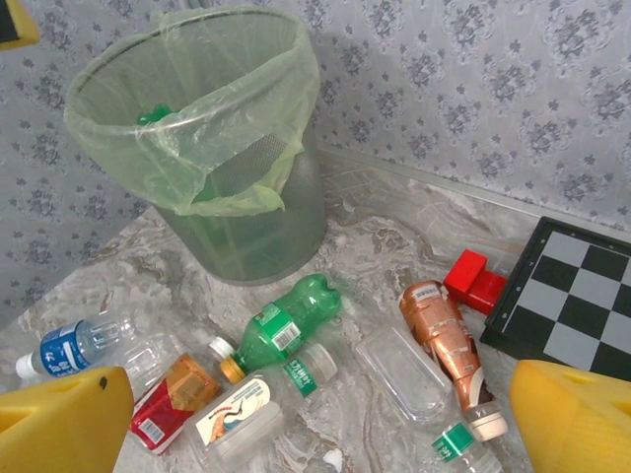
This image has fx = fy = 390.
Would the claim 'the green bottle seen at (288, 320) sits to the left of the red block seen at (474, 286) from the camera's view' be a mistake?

no

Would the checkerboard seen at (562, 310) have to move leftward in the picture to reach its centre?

yes

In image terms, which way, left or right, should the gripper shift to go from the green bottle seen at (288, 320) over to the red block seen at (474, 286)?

right

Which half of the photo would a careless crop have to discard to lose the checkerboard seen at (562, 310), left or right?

right

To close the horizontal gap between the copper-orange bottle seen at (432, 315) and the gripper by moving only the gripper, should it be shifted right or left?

right

